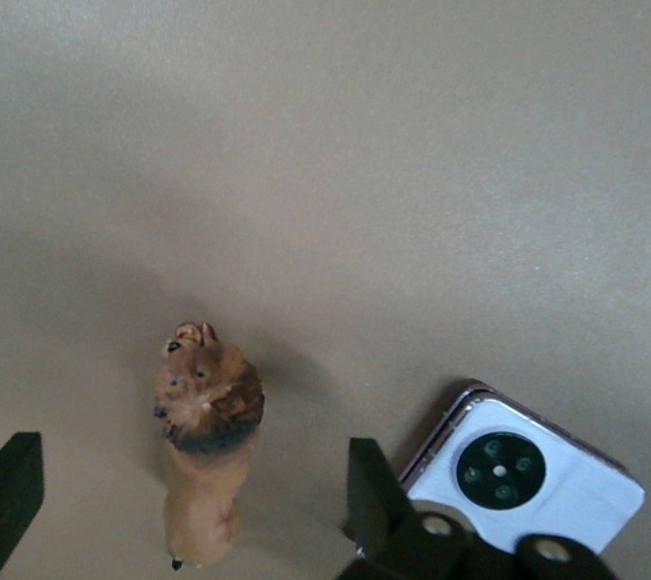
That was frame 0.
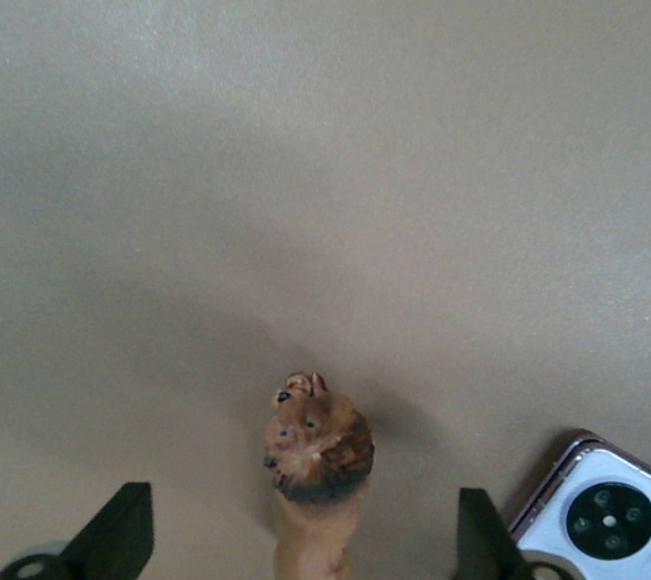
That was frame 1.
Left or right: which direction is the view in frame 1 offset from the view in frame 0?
left
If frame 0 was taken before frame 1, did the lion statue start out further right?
no
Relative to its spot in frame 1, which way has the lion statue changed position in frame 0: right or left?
left
